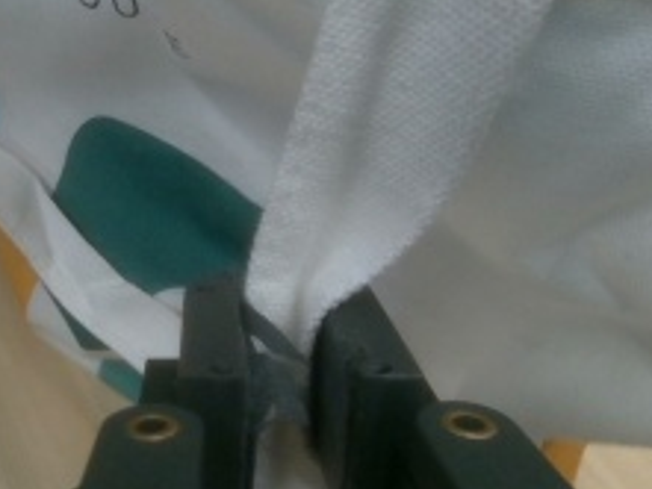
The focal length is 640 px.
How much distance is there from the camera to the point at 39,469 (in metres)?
0.250

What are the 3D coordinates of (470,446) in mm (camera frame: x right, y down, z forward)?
(14, 20, 66)

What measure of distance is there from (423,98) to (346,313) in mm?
29

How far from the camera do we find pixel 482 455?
2.57 inches

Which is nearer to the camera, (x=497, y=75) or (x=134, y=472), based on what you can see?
(x=134, y=472)

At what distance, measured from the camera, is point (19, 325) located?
28.7 centimetres

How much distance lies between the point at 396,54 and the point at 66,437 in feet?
0.787

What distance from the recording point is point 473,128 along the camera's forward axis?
8.3cm

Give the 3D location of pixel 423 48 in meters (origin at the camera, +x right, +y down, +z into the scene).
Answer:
(0.011, -0.024, 0.082)

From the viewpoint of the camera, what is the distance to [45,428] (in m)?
0.261

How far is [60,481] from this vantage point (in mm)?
249

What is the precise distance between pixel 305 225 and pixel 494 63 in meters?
0.031

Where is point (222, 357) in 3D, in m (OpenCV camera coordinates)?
(-0.012, 0.014, 0.075)

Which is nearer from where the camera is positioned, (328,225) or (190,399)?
(190,399)

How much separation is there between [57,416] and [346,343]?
22.9 cm

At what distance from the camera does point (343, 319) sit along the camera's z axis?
0.088 m

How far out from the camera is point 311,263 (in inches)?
3.75

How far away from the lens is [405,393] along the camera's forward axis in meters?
0.075

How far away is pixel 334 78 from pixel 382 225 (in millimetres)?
21
